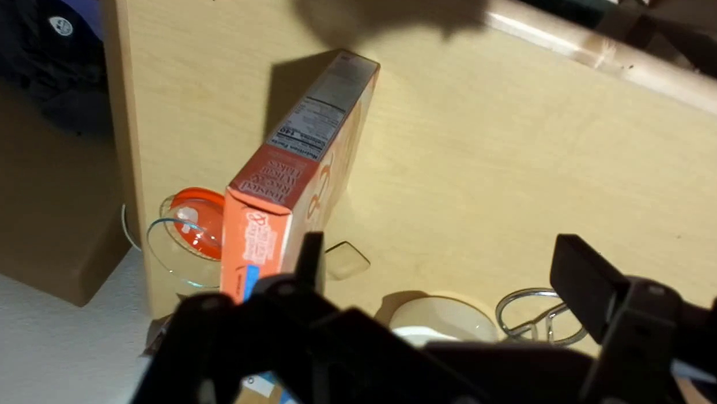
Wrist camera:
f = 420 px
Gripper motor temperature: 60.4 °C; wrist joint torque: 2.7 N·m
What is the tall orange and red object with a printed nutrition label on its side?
A food box
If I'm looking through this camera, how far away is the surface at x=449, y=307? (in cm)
68.2
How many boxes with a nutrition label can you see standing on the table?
One
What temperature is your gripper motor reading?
My gripper motor is reading 60.4 °C.
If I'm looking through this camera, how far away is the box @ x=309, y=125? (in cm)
35.6
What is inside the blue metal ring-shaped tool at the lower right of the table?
It's silver, not blue
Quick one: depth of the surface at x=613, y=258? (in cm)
56.7
